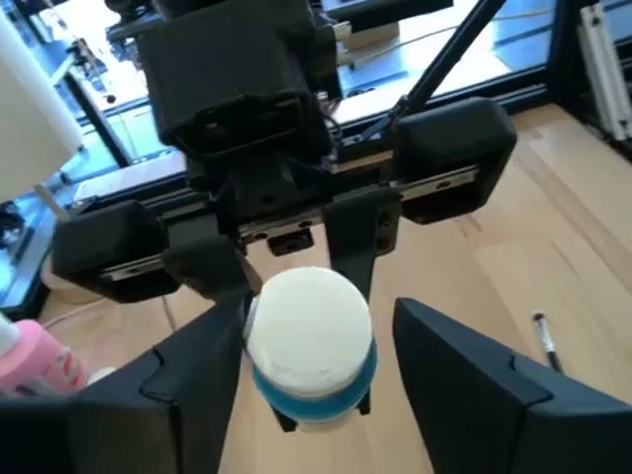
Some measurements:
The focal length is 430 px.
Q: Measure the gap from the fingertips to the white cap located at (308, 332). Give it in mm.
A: 22mm
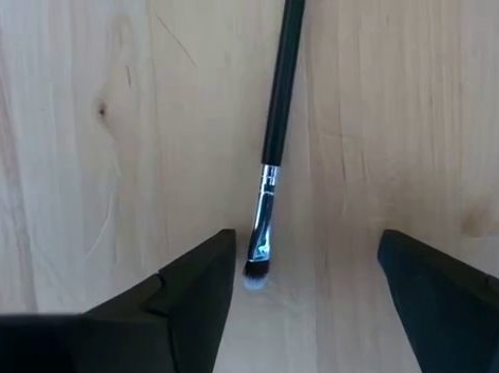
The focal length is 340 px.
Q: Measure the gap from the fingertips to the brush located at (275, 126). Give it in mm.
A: 41mm
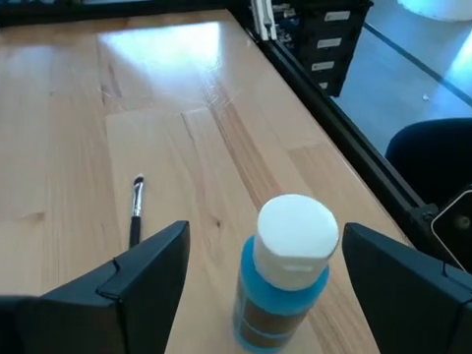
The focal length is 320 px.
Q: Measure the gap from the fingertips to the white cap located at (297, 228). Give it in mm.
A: 13mm
